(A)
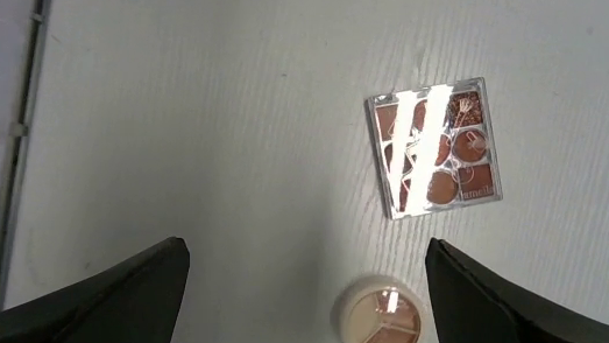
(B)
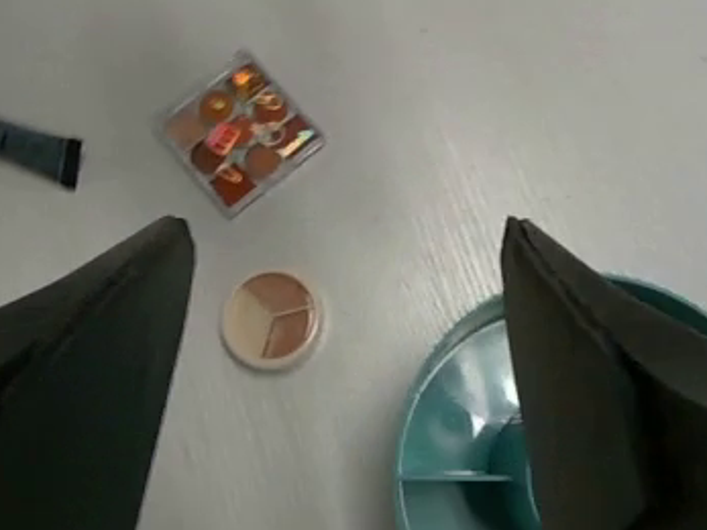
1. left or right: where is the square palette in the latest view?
left
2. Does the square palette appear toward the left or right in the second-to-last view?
right
